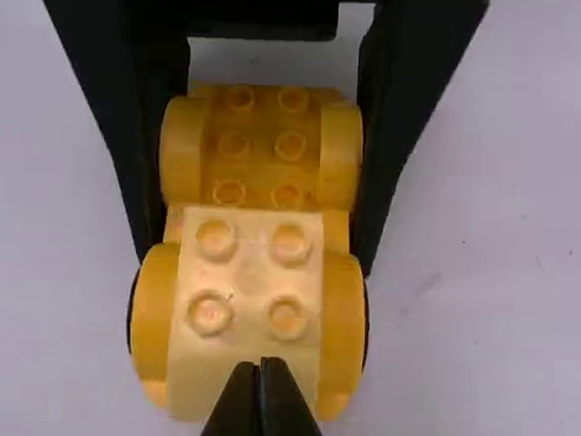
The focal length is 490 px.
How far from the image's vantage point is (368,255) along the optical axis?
13.3cm

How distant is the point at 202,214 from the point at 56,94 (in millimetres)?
104

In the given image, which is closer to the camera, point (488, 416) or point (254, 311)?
point (254, 311)

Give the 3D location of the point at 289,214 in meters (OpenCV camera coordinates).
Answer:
(0.000, -0.001, 0.108)

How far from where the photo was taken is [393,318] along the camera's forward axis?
147 mm

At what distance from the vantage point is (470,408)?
0.453 ft

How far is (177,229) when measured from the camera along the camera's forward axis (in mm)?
124

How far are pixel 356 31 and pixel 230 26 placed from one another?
0.064 metres

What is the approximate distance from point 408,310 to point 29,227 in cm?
12.3

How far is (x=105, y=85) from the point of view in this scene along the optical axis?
0.109 m

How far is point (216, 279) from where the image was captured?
10.3cm

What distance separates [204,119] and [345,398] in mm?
77

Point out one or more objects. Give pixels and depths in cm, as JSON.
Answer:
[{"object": "pale block", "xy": [249, 278], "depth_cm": 10.4}]

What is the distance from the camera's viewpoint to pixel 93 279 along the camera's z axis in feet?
0.480

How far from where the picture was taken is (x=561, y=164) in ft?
0.560

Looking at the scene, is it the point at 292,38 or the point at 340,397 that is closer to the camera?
the point at 340,397

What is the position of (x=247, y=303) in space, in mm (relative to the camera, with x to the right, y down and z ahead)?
(-9, 18, 103)
